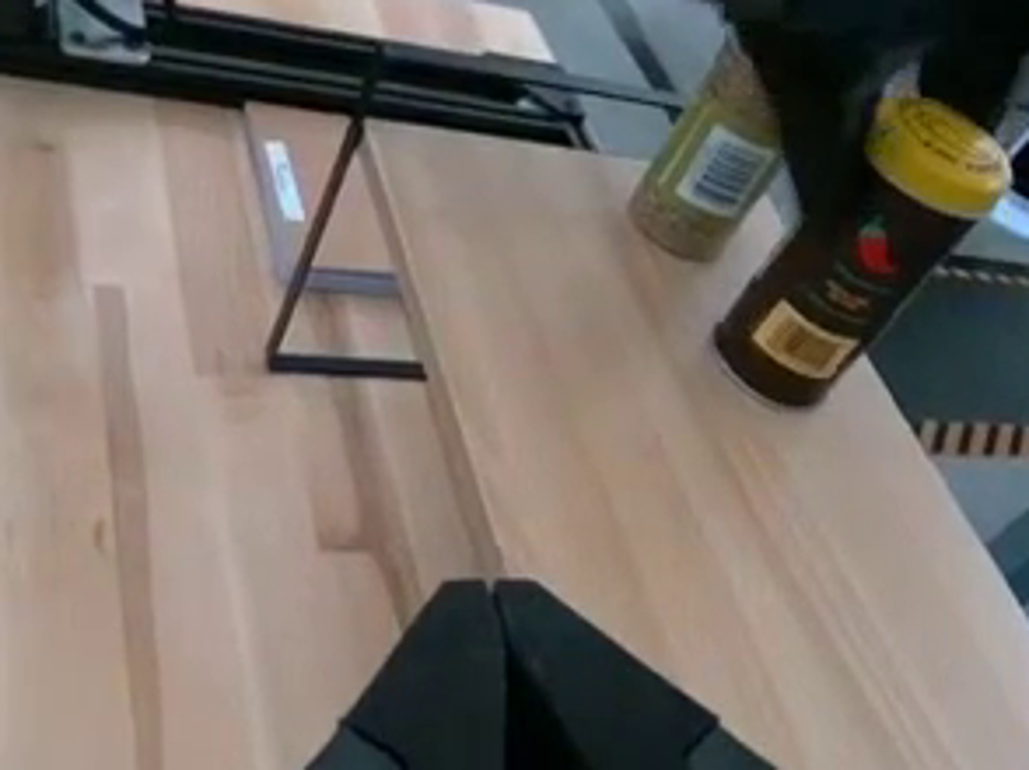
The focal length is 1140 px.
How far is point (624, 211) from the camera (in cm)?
48.0
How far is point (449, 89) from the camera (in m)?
0.77
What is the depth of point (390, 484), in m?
0.54
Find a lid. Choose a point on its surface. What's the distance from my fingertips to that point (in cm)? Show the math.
Where the fingertips would meet: pixel (493, 633), depth ≈ 10.9 cm
Lid: pixel (911, 183), depth ≈ 35.9 cm
Ahead = object depth - fingertip depth = 35.9 - 10.9 = 25.0 cm
Right of the fingertips ≈ 15.7 cm
Down from the fingertips ≈ -9.9 cm
Distance = sqrt(ahead^2 + right^2 + down^2) = sqrt(25.0^2 + 15.7^2 + (-9.9)^2) = 31.1 cm
